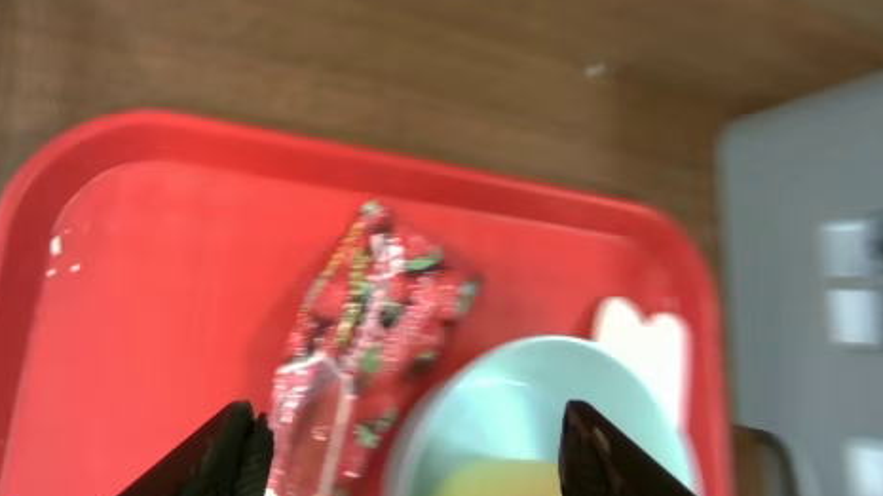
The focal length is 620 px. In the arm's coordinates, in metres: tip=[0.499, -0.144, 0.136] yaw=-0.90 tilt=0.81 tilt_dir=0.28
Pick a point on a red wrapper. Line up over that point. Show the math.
Red wrapper: pixel (390, 295)
Going straight down, the gripper lands at: (263, 404)
Error right in the picture ≈ 0.044 m
Error up in the picture ≈ 0.041 m
Picture right, in the arm's axes = (cos(yaw), sin(yaw)) = (cos(-0.90), sin(-0.90)) = (0.622, -0.783)
Picture up, in the arm's axes = (-sin(yaw), cos(yaw)) = (0.783, 0.622)
Move = error right × picture right + error up × picture up = 0.044 × (0.622, -0.783) + 0.041 × (0.783, 0.622) = (0.059, -0.009) m
Goal = tip + move = (0.499, -0.144) + (0.059, -0.009) = (0.558, -0.153) m
Distance to move = √(0.059² + (-0.009)²) = 0.060 m
Lined up to begin with (within 0.02 m)? 0.060 ≥ 0.02, so no
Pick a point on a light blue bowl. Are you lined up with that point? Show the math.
Light blue bowl: pixel (487, 419)
Going straight down, the gripper lands at: (263, 404)
Error right in the picture ≈ 0.081 m
Error up in the picture ≈ -0.004 m
Picture right, in the arm's axes = (cos(yaw), sin(yaw)) = (cos(-0.90), sin(-0.90)) = (0.622, -0.783)
Picture up, in the arm's axes = (-sin(yaw), cos(yaw)) = (0.783, 0.622)
Move = error right × picture right + error up × picture up = 0.081 × (0.622, -0.783) + (-0.004) × (0.783, 0.622) = (0.047, -0.066) m
Goal = tip + move = (0.499, -0.144) + (0.047, -0.066) = (0.546, -0.210) m
Distance to move = √(0.047² + (-0.066)²) = 0.081 m
Lined up (within 0.02 m)? 0.081 ≥ 0.02, so no
